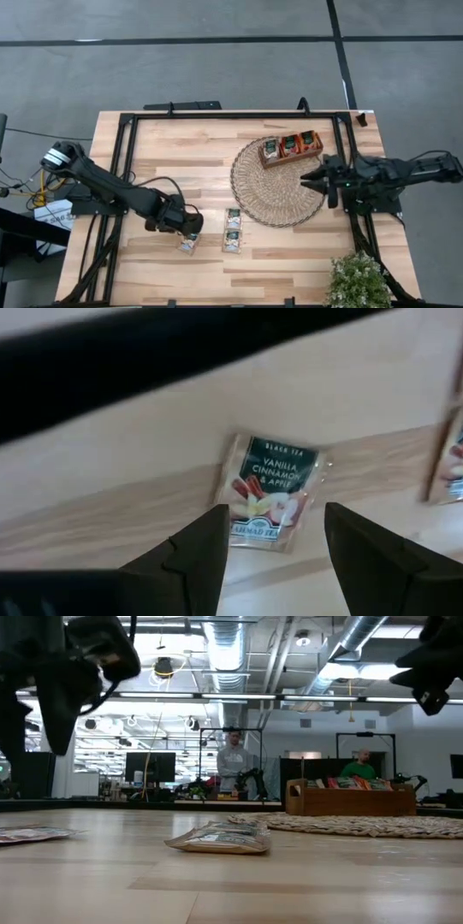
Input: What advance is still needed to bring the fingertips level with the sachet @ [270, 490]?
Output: 6.7cm
